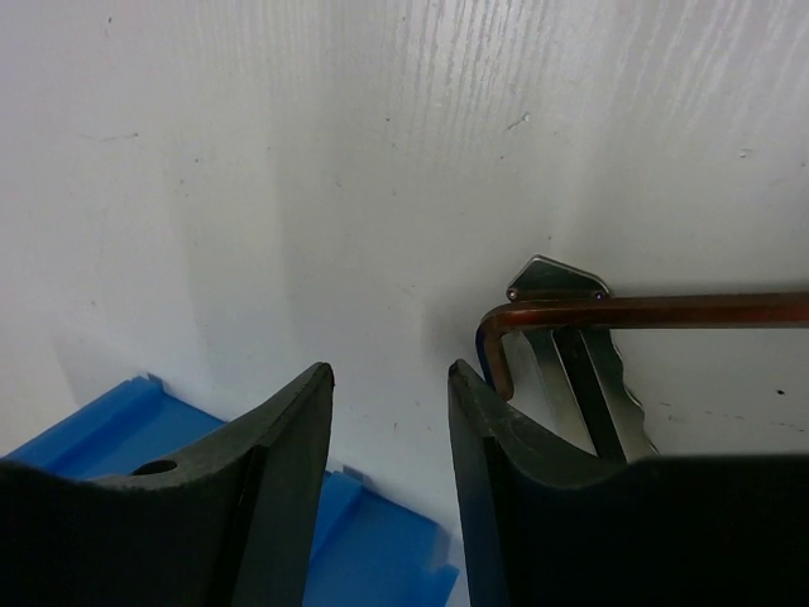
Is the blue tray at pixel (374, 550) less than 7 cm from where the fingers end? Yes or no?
no
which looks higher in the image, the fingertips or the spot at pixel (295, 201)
the spot at pixel (295, 201)
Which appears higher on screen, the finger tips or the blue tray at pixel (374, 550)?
the finger tips
